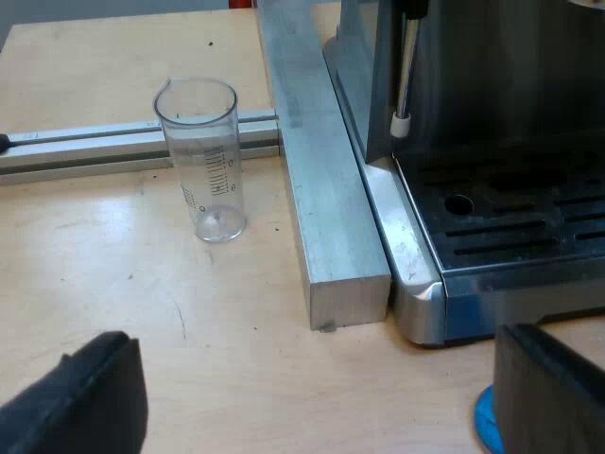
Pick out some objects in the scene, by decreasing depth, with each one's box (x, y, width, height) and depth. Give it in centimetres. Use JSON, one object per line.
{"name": "metal bar", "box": [9, 109, 267, 38], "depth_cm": 49.0}
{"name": "metal bar", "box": [0, 119, 279, 66], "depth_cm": 47.2}
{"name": "silver espresso machine", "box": [322, 0, 283, 345], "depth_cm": 40.5}
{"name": "clear plastic measuring cup", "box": [154, 78, 92, 164], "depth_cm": 39.5}
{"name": "metal bar", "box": [257, 0, 133, 329], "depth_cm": 35.0}
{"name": "blue round object", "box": [474, 385, 30, 69], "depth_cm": 32.2}

